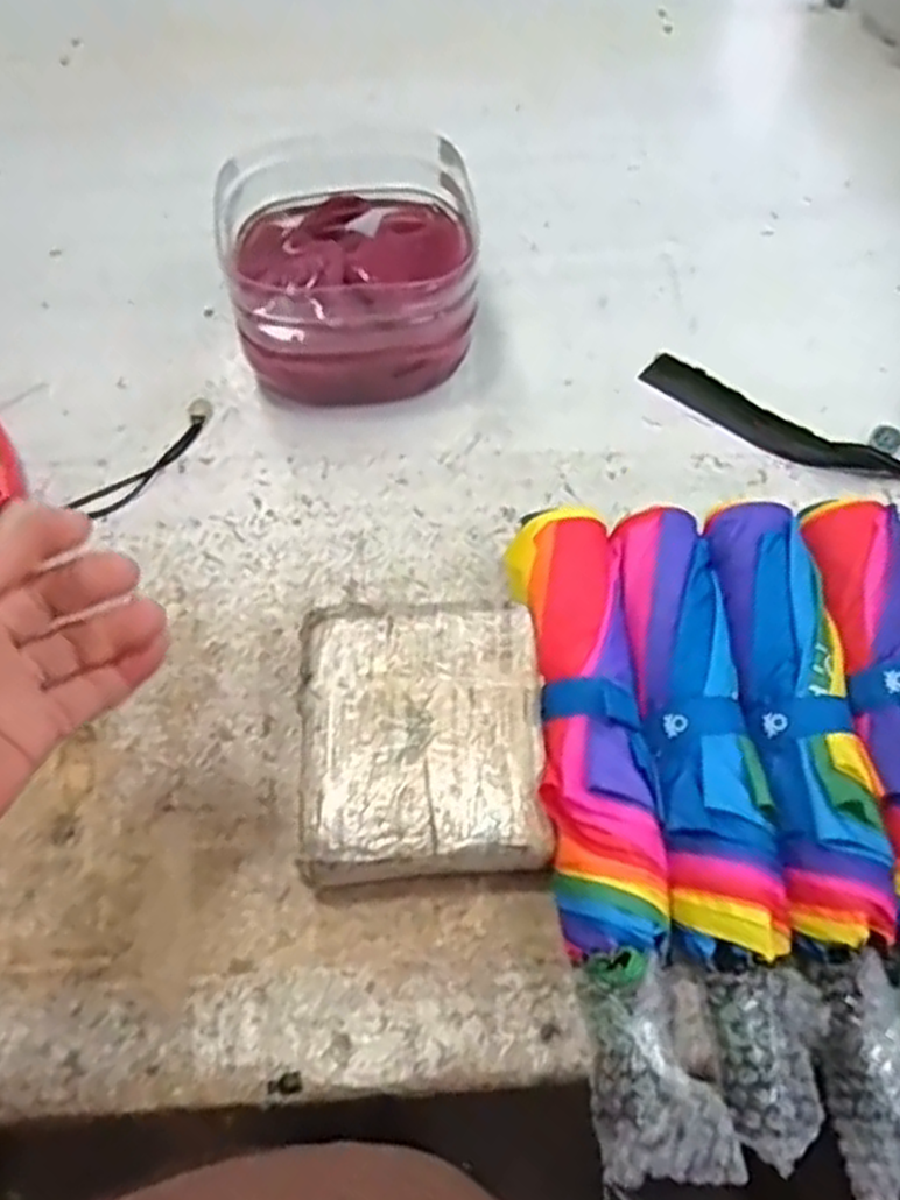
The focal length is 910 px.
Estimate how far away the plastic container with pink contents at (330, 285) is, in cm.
58.6
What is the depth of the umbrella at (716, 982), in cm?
45.1
